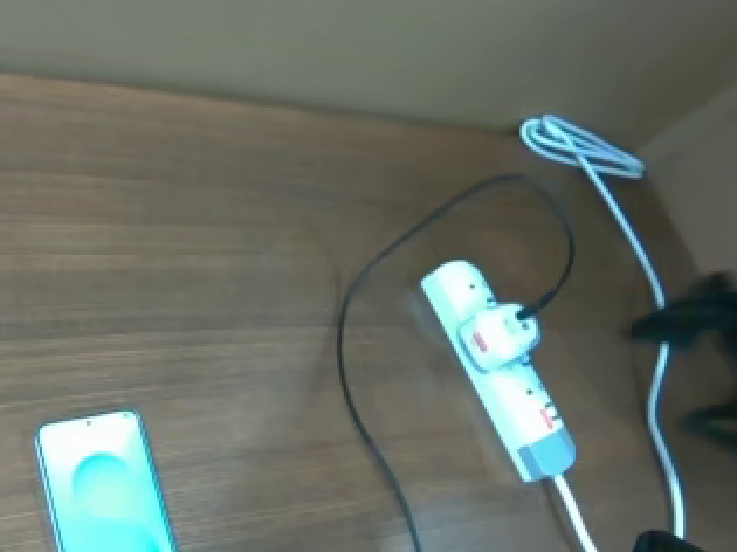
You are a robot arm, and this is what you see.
> How distant is the point at x=47, y=295 from the point at x=328, y=1? (Unit: cm) Reply in plain English.
33.5 cm or so.
> Please estimate how far the point at x=398, y=115 lies from the point at x=609, y=237. (Unit: cm) Reply in plain English.
I get 30.5 cm.
> The point at x=637, y=136 and the point at x=141, y=366: distance? (Unit: cm) Reply in plain English.
I'd say 77.3 cm.
> the point at x=141, y=366 or the point at x=609, y=237 nearer to camera
Reply in plain English.
That would be the point at x=141, y=366.
> Range to the point at x=328, y=1? (Unit: cm) Reply in plain English.
The point at x=328, y=1 sits about 64.0 cm away.
> The point at x=398, y=115 or the point at x=47, y=295: which one is farther away from the camera? Reply in plain English.
The point at x=398, y=115 lies farther out.
